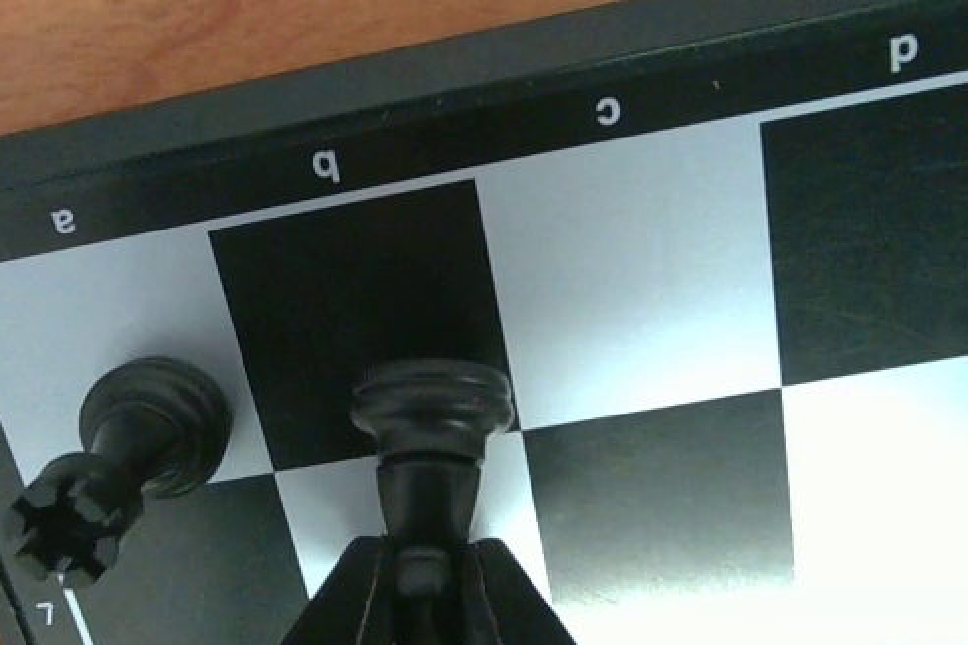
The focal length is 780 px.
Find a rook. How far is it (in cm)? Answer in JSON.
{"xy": [121, 469], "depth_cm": 7.5}
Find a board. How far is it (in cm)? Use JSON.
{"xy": [644, 281], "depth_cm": 8.9}
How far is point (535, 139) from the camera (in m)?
0.086
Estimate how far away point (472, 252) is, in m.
0.089
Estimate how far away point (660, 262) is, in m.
0.089
